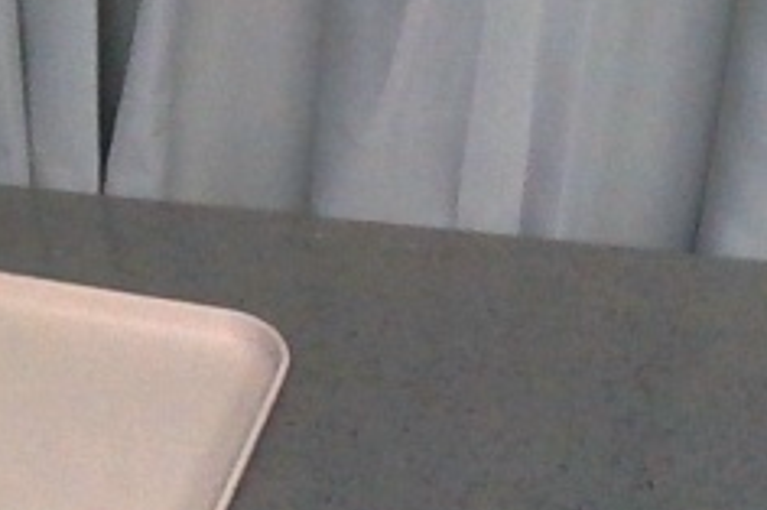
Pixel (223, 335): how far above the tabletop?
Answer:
0.0 centimeters
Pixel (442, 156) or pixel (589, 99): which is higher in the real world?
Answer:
pixel (589, 99)
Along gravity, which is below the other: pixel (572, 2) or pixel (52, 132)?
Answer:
pixel (52, 132)
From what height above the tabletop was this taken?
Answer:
31.2 centimeters
